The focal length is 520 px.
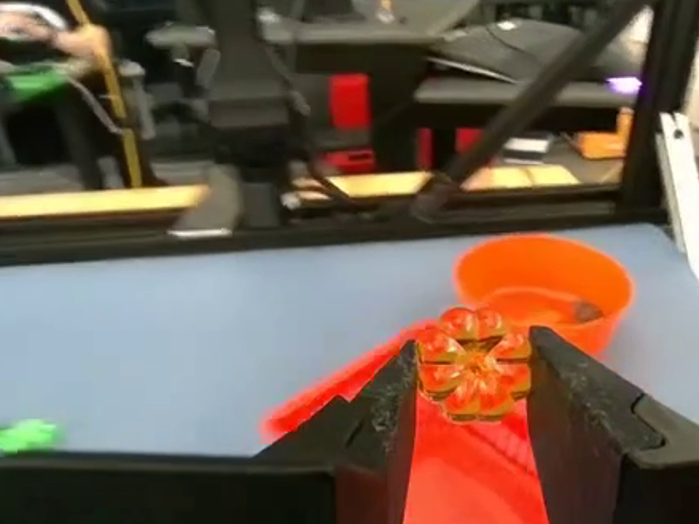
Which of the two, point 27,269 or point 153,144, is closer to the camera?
point 27,269

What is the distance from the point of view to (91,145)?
6.592 feet

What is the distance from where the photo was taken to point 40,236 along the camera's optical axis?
53.4cm

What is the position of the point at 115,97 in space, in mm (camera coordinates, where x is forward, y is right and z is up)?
(2086, -894, 632)

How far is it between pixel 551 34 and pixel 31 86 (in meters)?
1.619

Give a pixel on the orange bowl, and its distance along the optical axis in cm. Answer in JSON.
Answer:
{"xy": [543, 292], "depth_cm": 39.0}

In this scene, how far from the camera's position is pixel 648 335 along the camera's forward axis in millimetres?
342

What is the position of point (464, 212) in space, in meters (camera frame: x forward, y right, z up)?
(0.501, 0.114, 0.049)

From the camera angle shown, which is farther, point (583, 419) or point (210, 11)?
point (210, 11)

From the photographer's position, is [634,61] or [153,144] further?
[153,144]

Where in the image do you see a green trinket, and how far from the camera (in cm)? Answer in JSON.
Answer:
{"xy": [0, 440], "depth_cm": 31.0}

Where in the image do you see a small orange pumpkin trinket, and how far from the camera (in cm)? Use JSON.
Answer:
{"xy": [472, 363], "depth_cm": 10.3}

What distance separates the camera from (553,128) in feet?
2.418

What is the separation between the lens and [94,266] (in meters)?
0.490

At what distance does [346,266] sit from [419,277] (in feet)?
0.218

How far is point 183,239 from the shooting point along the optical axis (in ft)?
1.615

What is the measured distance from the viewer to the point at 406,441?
0.085 m

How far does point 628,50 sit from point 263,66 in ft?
1.887

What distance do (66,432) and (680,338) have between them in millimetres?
399

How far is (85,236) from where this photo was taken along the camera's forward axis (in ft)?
1.720
